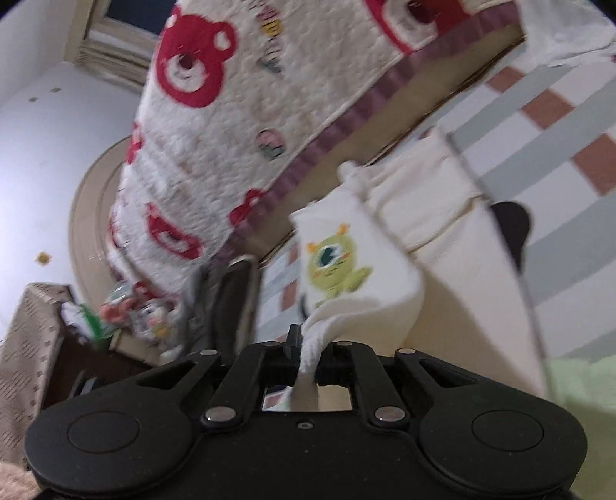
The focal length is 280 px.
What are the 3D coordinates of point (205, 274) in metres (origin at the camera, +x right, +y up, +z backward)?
(-0.271, -0.020, -0.754)

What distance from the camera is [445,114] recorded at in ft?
1.42

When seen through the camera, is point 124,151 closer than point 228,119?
No

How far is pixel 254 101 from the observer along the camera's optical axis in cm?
52.1

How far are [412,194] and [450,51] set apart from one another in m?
0.29

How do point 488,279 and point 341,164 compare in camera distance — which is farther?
point 341,164

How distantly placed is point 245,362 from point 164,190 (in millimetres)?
813

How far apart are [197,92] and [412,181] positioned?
1.595 ft

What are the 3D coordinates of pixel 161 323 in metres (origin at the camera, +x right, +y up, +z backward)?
(-0.574, -0.226, -1.039)

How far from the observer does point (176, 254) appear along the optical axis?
977 millimetres

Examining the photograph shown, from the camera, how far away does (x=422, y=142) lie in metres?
0.42

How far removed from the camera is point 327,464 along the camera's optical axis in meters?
0.04

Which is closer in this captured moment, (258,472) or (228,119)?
(258,472)

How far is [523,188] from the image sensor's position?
0.25 meters

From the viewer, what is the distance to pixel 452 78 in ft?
1.36

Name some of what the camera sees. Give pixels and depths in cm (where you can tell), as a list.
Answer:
- cream garment (366, 245): 40.8 cm
- grey bag (227, 300): 72.9 cm
- bear-print quilt (238, 127): 57.4 cm
- sheet (558, 127)

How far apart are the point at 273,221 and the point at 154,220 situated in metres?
0.42

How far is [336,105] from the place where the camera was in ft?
1.66
